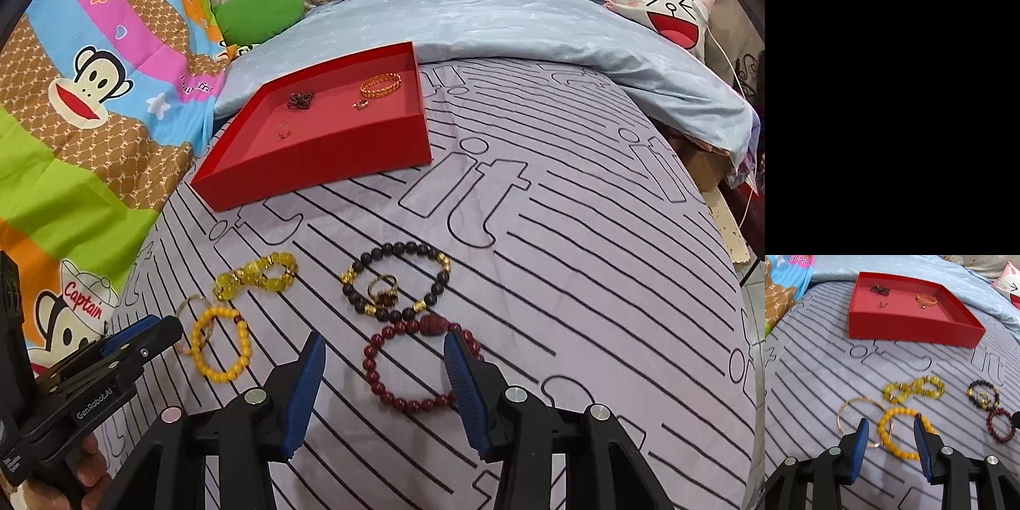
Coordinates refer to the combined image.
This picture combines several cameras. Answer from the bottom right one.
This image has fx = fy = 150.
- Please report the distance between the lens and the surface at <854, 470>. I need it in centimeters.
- Estimated at 7.0 centimeters.
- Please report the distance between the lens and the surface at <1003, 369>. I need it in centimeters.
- Estimated at 26.7 centimeters.
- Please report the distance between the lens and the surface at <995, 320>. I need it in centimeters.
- Estimated at 44.5 centimeters.
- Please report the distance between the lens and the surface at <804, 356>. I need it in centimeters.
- Estimated at 19.5 centimeters.
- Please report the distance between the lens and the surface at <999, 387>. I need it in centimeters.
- Estimated at 23.4 centimeters.
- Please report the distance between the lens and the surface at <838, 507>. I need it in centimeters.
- Estimated at 4.4 centimeters.
